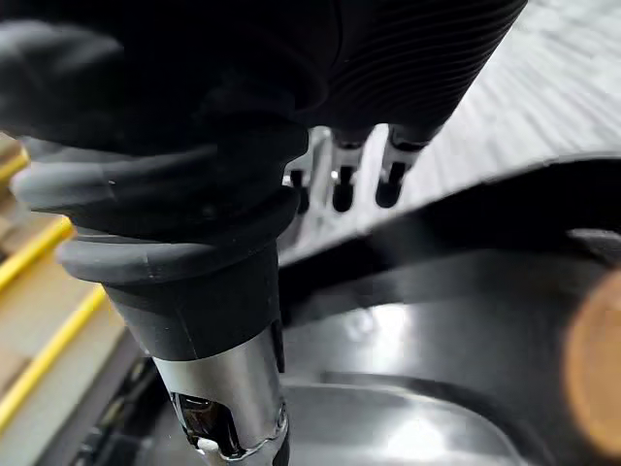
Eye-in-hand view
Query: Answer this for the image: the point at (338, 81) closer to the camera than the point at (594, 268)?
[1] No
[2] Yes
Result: 2
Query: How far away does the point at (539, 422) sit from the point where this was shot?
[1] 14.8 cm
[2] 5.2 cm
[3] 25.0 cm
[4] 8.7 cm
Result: 4
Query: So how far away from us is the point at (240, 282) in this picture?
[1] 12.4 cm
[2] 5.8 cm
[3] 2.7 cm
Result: 2
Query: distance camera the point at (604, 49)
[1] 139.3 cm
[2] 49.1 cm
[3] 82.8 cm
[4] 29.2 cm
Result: 3
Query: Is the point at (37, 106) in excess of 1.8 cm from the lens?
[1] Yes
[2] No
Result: 1
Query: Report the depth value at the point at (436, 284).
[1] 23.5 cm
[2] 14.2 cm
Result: 2
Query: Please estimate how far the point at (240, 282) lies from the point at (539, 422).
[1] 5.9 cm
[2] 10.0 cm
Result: 2
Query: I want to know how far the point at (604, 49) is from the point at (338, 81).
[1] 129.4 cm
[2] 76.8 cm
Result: 1
